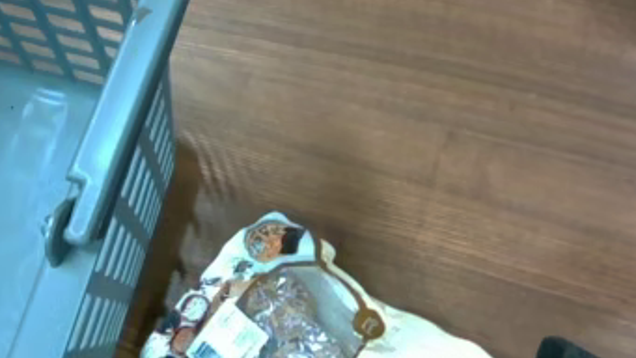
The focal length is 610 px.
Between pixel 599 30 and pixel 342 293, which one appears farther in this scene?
pixel 599 30

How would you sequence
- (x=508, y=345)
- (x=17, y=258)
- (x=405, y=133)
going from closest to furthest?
1. (x=17, y=258)
2. (x=508, y=345)
3. (x=405, y=133)

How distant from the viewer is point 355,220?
0.47 meters

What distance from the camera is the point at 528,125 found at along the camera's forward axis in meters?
0.51

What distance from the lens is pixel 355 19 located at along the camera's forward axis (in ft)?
1.72

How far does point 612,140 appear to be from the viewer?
0.51m

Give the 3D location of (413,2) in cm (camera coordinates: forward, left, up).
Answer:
(53.2, -8.0, 15.2)

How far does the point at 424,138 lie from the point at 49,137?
0.973 feet

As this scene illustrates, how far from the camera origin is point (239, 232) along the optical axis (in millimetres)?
436

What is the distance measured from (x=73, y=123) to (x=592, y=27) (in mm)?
435

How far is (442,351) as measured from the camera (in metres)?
0.43

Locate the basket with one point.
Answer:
[135,101]

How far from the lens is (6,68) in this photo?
0.45 metres

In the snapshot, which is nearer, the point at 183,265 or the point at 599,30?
the point at 183,265

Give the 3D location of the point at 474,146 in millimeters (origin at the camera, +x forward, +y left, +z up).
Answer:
(500, -121, 26)

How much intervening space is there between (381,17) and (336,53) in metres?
0.05

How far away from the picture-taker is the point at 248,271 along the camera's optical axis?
0.43 meters

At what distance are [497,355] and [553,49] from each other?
25.3cm
